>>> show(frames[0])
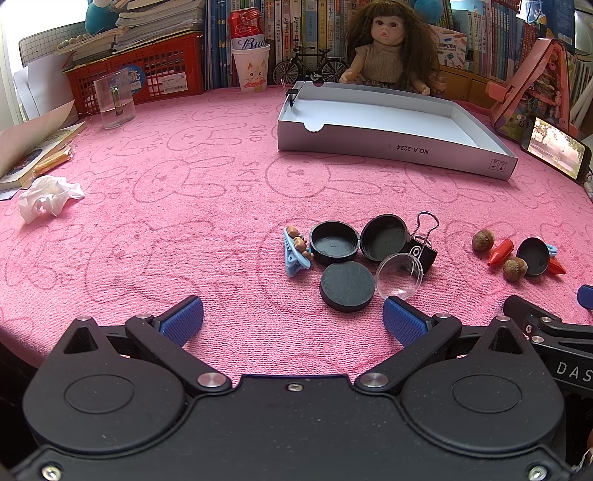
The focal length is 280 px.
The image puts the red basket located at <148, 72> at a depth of 484 mm.
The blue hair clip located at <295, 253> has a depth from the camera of 165 mm.
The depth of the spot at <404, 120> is 389 mm.
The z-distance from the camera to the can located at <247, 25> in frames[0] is 399 mm.
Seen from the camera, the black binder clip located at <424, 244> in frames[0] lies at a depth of 167 mm.
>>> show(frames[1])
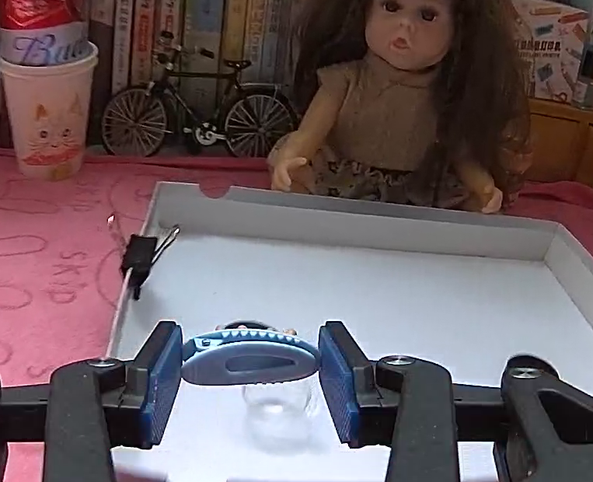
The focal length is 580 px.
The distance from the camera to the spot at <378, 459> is 243 mm.
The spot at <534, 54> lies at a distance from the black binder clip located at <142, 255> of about 422 mm.
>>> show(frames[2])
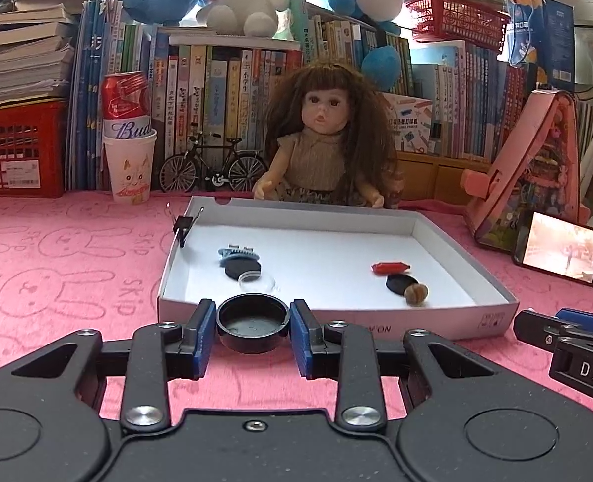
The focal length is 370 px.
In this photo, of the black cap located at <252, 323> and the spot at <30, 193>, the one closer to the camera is the black cap located at <252, 323>.
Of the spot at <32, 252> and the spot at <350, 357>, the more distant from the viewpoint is the spot at <32, 252>.
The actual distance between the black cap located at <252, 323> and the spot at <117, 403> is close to 104 mm.
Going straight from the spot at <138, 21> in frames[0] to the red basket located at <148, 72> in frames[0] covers 132 mm.
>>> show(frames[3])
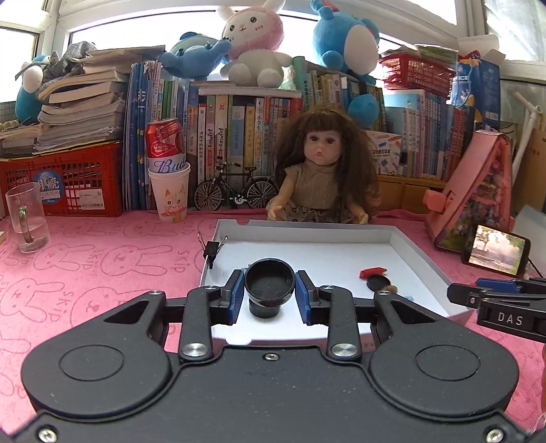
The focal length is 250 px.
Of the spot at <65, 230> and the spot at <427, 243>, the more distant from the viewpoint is the spot at <427, 243>.
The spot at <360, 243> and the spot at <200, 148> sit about 351 mm from each other.
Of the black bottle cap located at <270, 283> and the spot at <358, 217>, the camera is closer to the black bottle cap located at <270, 283>.
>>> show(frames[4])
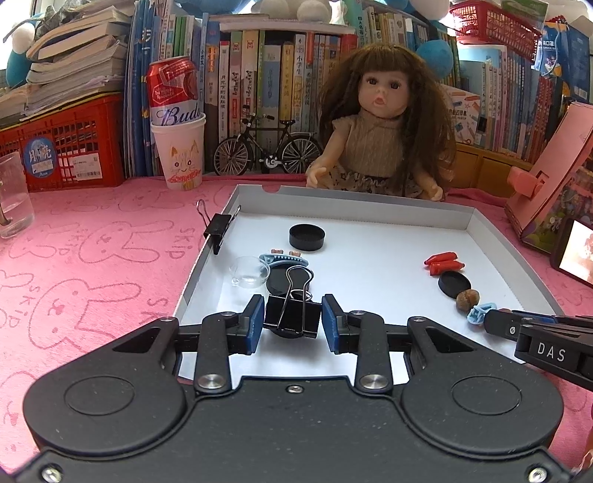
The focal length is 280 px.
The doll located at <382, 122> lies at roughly 318 mm from the camera.
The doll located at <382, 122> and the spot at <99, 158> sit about 418 mm from each other.
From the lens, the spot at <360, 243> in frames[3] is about 411 mm away.
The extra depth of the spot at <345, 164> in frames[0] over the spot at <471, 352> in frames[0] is 210 mm.
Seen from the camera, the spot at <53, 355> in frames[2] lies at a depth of 76 mm.
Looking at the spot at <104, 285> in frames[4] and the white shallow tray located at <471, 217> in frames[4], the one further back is the white shallow tray located at <471, 217> in frames[4].
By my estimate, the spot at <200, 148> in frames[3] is 483 mm from the camera.
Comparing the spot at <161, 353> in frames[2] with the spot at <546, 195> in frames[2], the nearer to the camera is the spot at <161, 353> in frames[2].
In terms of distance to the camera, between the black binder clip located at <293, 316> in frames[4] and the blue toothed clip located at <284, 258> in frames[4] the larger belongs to the blue toothed clip.
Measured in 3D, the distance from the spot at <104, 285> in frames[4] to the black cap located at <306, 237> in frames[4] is 188 mm.
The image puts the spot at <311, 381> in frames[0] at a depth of 61 mm.
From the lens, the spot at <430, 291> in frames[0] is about 163 mm away.
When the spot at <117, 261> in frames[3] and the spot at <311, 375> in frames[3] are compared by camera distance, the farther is the spot at <117, 261> in frames[3].
